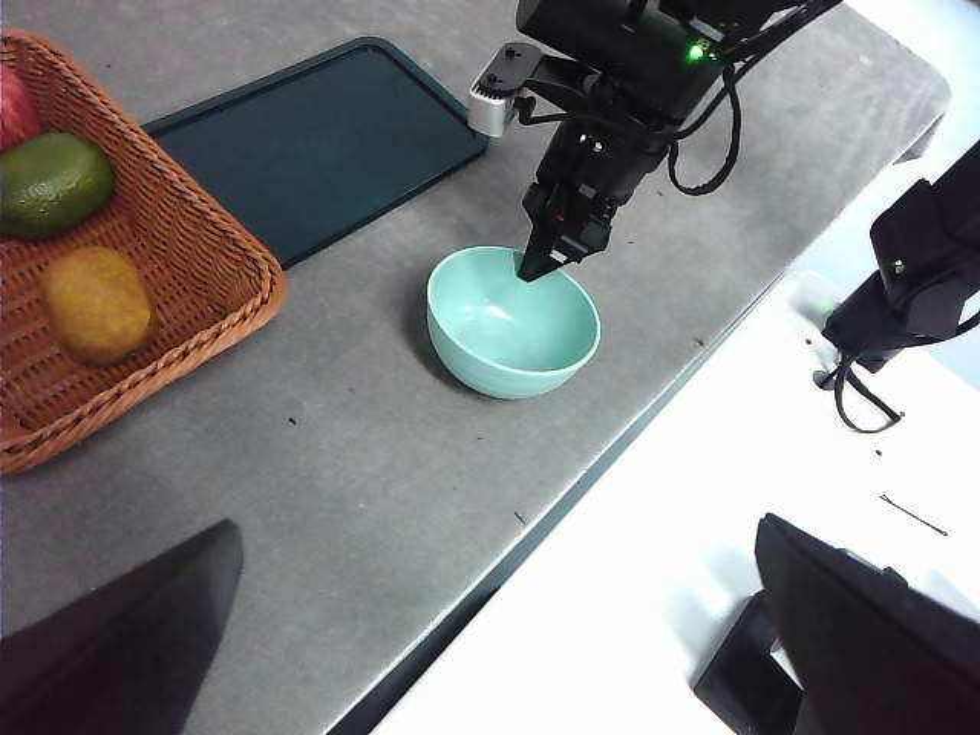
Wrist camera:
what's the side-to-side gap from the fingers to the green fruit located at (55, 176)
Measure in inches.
My estimate is 10.8 in to the left.
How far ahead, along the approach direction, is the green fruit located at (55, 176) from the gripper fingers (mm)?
Approximately 336 mm.
